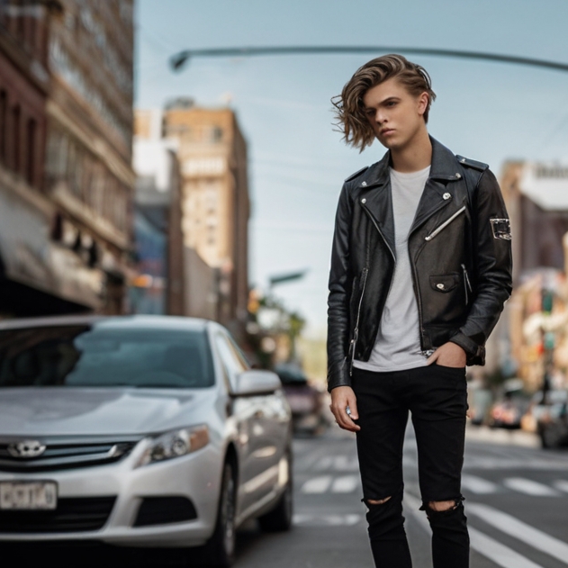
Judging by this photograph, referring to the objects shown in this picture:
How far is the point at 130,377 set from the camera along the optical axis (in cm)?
890

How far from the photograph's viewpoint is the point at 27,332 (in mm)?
9513

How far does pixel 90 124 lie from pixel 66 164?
16.6 ft

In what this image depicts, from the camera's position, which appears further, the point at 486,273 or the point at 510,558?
the point at 510,558

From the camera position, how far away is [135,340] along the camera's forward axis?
937 centimetres

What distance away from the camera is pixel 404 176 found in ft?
15.9

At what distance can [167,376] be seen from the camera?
8955 mm

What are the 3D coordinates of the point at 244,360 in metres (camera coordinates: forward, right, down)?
(10.58, -0.29, 0.57)

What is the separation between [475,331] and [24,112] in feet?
118

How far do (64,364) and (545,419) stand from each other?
3084 centimetres

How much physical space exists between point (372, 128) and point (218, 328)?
5.29 m

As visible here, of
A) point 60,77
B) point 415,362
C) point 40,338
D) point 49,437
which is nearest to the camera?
point 415,362

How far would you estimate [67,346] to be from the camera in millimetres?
9275

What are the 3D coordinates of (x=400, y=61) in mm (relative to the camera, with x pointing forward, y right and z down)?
(4790, 387, -740)

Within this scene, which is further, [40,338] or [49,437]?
[40,338]

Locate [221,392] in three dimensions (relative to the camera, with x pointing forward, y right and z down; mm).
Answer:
(8732, -380, 666)

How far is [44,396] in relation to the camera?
328 inches

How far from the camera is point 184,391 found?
28.3 feet

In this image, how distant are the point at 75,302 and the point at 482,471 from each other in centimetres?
2105

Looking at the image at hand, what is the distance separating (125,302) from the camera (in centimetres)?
5999

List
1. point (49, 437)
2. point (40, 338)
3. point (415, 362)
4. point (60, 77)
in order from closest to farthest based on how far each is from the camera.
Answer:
point (415, 362) < point (49, 437) < point (40, 338) < point (60, 77)

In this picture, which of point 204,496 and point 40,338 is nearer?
point 204,496

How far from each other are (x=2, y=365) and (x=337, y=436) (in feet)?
119
